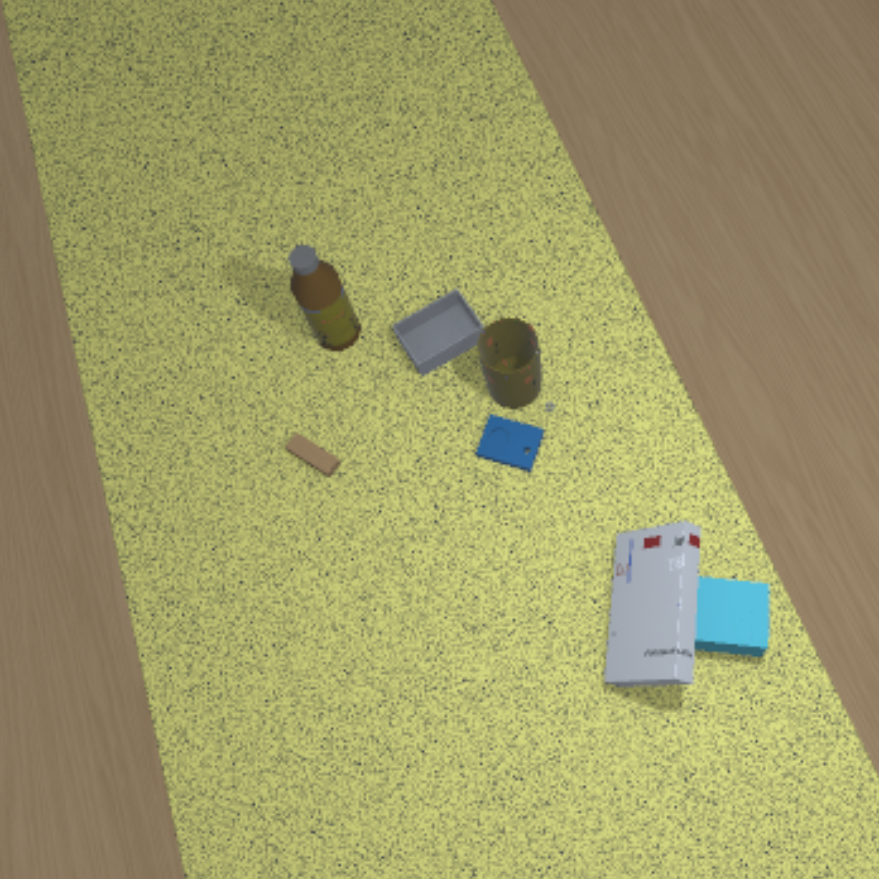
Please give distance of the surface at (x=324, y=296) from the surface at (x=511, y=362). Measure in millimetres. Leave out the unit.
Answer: 229
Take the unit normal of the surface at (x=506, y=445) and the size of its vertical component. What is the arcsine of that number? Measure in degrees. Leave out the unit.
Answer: 83
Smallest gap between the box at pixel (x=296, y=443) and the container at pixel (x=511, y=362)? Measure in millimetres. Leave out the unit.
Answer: 186
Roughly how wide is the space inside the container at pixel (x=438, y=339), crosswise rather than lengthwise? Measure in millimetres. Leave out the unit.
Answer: 58
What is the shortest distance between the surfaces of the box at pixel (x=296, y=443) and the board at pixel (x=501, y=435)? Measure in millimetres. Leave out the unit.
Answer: 155
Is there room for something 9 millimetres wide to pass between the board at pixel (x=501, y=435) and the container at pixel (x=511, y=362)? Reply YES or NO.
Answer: YES
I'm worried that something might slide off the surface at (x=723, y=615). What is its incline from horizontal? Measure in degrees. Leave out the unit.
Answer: 0
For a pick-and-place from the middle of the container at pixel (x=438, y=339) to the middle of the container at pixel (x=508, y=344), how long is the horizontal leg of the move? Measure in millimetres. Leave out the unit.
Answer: 108
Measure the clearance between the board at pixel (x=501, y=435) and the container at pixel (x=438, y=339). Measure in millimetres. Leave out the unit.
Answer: 90
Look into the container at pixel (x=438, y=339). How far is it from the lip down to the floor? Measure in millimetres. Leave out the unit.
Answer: 30
